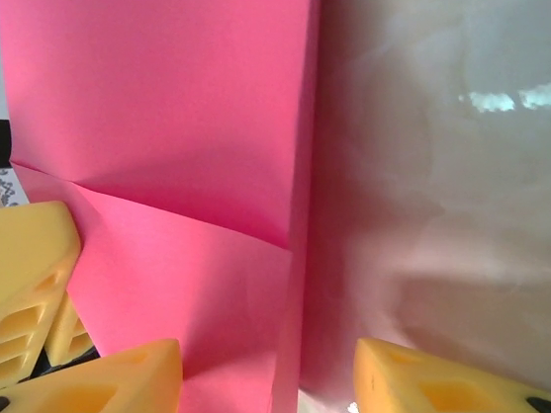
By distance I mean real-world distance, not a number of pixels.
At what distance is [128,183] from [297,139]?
44 millimetres

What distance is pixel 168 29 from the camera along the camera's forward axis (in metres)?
0.087

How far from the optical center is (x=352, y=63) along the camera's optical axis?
91 millimetres

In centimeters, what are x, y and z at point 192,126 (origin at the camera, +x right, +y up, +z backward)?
(-1.9, 1.8, -8.8)

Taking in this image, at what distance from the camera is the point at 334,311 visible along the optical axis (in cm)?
12.6

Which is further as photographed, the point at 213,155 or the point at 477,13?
the point at 213,155

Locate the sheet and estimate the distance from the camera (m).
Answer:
(167, 118), 0.090 m

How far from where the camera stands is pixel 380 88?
0.085 meters

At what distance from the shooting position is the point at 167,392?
0.081 m

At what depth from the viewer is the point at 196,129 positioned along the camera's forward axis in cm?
8.8

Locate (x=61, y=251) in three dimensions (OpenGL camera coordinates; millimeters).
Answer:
(-53, -11, -95)

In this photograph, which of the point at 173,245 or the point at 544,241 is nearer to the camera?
the point at 544,241

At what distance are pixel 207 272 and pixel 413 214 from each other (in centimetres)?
4.8

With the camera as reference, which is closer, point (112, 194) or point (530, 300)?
point (530, 300)

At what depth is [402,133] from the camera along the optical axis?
3.27 inches

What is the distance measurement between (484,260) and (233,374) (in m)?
0.061

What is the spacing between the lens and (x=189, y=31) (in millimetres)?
85

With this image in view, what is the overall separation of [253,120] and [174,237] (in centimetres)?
3.3
